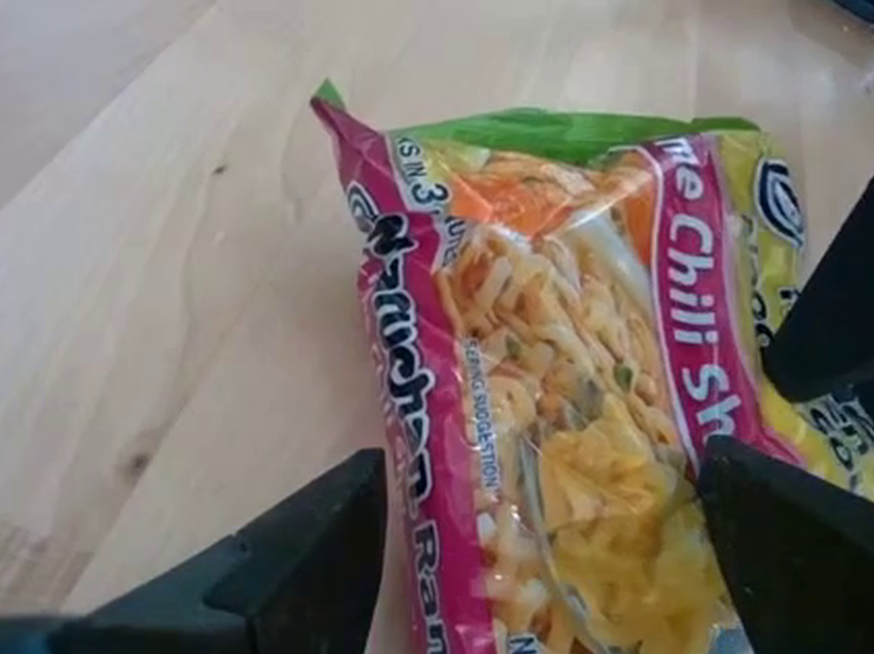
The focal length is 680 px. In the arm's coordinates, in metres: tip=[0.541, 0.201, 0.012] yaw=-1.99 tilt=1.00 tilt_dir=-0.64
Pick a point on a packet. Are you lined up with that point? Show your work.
Packet: at (562, 311)
Spot straight below the gripper: (541, 487)
Error right in the image ≈ -0.001 m
Error up in the image ≈ 0.025 m
Image right, in the arm's axes = (cos(yaw), sin(yaw)) = (cos(-1.99), sin(-1.99)) = (-0.407, -0.913)
Image up, in the arm's axes = (-sin(yaw), cos(yaw)) = (0.913, -0.407)
Move = error right × image right + error up × image up = -0.001 × (-0.407, -0.913) + 0.025 × (0.913, -0.407) = (0.023, -0.009) m
Target = tip + move = (0.541, 0.201) + (0.023, -0.009) = (0.564, 0.192) m
Distance to move = √(0.023² + (-0.009)²) = 0.025 m
Lined up (within 0.02 m)? 0.025 ≥ 0.02, so no
